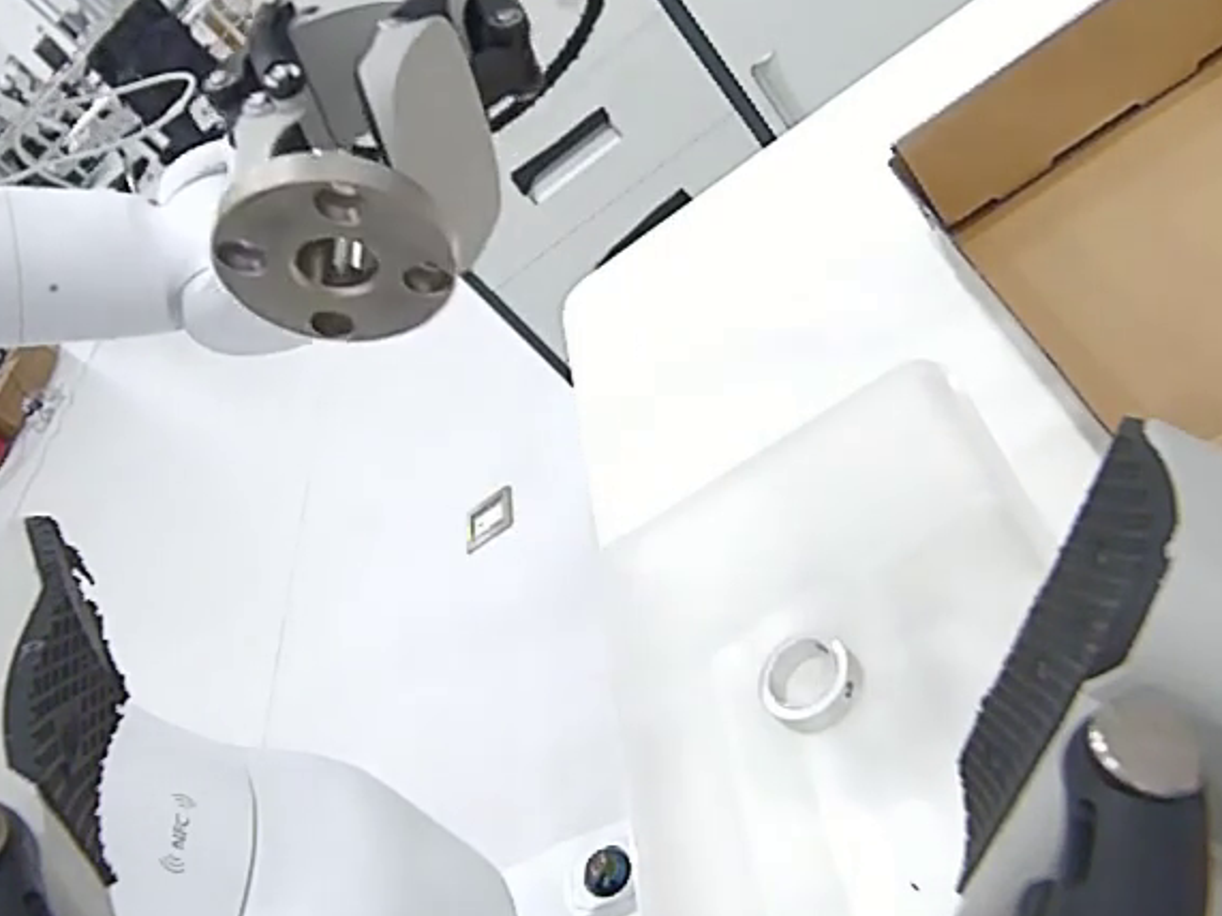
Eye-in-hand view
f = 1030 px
**How wide does the grey metal hub located at (326, 242) measure?
[a] 2.7 cm
[b] 0.6 cm
[c] 1.3 cm
[d] 5.6 cm**
[d] 5.6 cm

**In this picture, how far from the camera is the grey metal hub located at (326, 242)?
[a] 32.9 cm
[b] 47.0 cm
[c] 16.2 cm
[d] 23.1 cm**
[d] 23.1 cm

